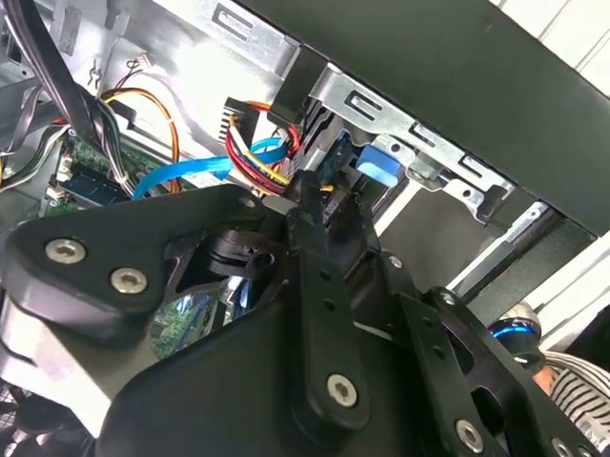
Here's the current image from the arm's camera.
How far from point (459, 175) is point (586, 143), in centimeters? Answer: 4.1cm
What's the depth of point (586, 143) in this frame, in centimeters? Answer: 12.3cm
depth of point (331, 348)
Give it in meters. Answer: 0.069m
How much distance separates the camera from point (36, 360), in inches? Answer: 2.7in
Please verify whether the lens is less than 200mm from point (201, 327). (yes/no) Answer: No
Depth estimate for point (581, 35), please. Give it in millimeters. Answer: 262mm
